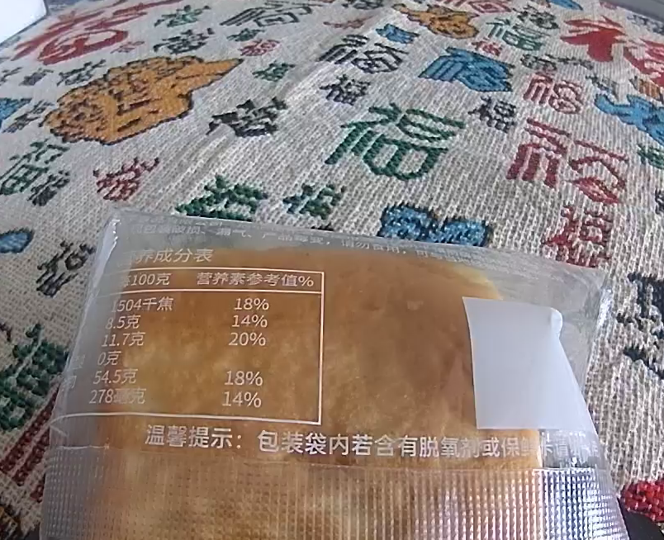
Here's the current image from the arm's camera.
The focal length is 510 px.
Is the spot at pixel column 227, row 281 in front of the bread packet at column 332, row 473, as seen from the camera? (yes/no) no
